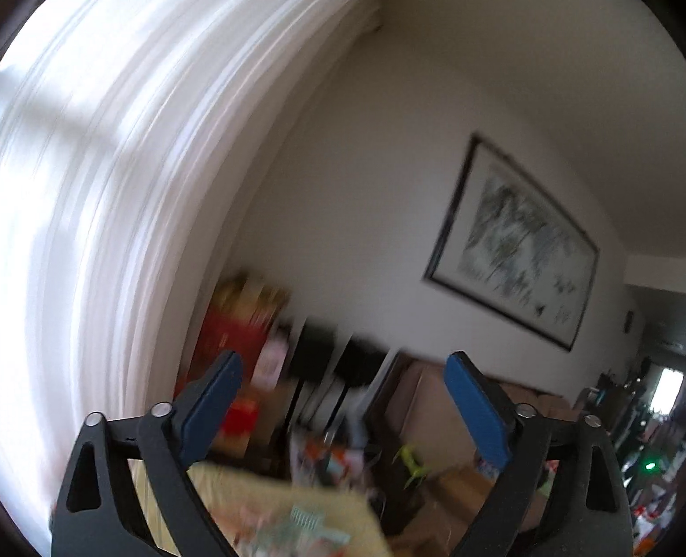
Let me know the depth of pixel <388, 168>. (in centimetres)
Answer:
126.9cm
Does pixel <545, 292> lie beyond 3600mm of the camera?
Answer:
no
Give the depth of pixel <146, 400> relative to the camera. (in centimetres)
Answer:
48.2cm
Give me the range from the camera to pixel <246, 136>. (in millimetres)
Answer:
513mm
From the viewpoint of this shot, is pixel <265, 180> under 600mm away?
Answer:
no
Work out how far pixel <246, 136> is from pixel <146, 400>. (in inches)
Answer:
26.6in
